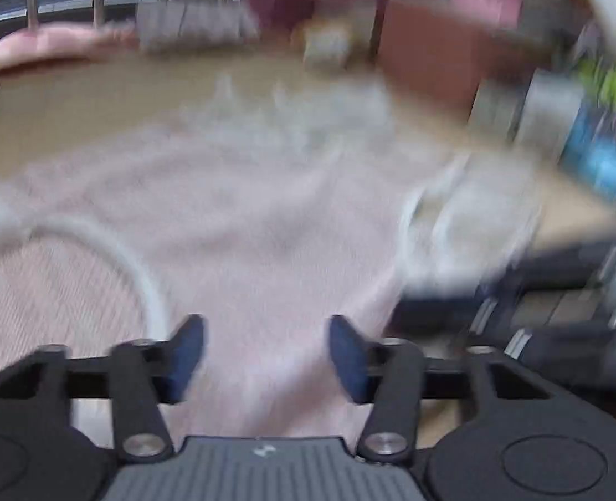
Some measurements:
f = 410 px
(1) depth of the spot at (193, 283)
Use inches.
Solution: 8.3 in, roughly.
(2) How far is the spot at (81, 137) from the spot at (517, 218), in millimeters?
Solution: They're about 391 mm apart.
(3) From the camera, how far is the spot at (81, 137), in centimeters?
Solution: Estimated at 32.8 cm.
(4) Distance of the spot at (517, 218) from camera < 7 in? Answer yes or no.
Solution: No
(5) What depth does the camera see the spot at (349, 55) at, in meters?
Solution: It's roughly 0.576 m from the lens.
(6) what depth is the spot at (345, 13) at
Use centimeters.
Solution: About 65.8 cm from the camera.
